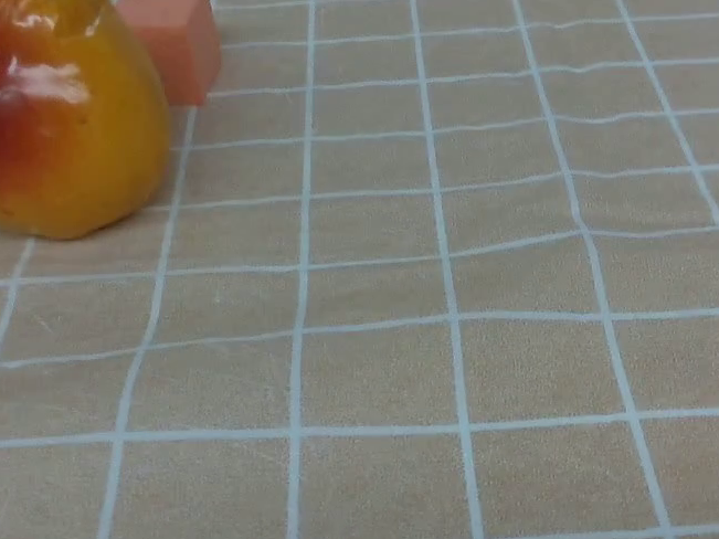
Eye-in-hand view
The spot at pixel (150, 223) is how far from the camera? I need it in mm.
roughly 370 mm
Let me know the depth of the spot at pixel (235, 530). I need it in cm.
roughly 26.0 cm
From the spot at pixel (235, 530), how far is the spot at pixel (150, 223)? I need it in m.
roughly 0.146 m
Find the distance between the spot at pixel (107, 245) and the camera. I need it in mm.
roughly 362 mm
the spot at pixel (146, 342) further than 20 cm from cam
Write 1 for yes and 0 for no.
1
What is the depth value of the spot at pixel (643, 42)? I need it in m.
roughly 0.443 m
